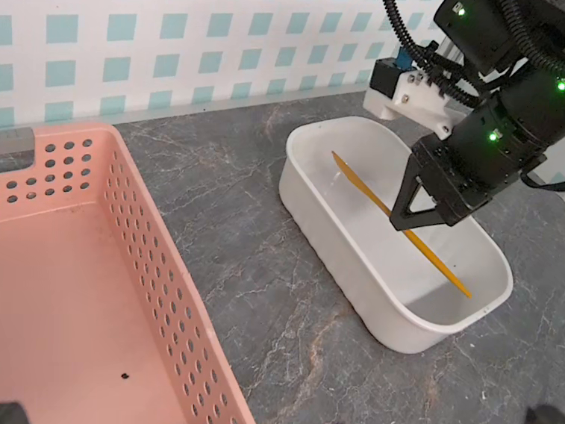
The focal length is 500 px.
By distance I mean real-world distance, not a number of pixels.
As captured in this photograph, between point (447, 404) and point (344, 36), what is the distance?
47.5 cm

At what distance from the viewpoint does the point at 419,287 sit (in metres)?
0.54

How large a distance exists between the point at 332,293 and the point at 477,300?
0.15 meters

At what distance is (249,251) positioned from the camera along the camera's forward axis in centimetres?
50.0

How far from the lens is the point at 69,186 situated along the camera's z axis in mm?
440

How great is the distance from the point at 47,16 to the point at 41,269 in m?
0.23

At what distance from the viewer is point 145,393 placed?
15.08 inches

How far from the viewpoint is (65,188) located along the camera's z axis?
439 millimetres

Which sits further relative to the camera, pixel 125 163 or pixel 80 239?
pixel 80 239

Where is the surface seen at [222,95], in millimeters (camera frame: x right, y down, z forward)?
(-82, -151, 663)

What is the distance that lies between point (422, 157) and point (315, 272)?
6.48 inches

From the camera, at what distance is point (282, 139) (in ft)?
2.04

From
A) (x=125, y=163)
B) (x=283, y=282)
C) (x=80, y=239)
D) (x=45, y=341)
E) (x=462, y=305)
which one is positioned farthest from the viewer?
(x=462, y=305)

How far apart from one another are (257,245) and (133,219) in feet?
0.46

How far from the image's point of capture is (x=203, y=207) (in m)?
0.51

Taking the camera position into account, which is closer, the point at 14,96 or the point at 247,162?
the point at 14,96

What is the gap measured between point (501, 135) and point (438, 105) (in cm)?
7.0

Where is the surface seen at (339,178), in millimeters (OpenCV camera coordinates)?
(70, -41, 610)

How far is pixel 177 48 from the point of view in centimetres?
56.7

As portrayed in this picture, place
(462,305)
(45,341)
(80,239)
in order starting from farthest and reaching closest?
(462,305), (80,239), (45,341)

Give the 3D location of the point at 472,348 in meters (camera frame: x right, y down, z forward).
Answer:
(0.189, 0.124, 0.521)

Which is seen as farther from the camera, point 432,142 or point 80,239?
point 80,239

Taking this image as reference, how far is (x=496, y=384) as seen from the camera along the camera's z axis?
50.3 centimetres
